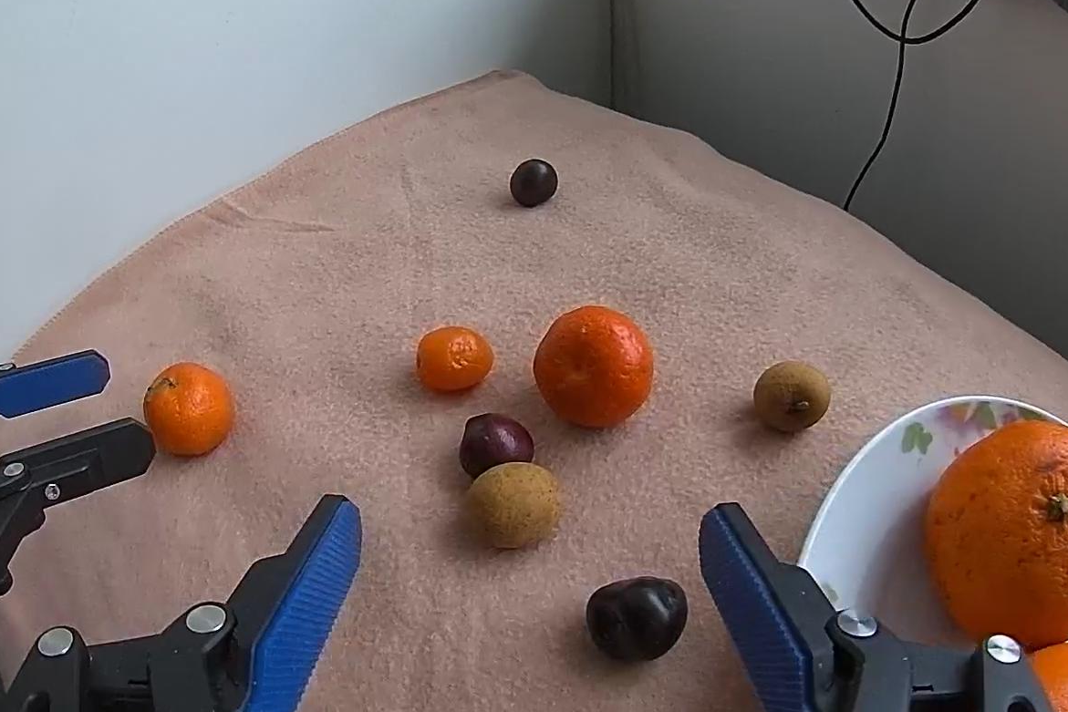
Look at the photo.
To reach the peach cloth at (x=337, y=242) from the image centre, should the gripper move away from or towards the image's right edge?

away from

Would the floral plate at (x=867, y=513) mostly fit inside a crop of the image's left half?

no

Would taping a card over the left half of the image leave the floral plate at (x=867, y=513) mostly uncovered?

yes

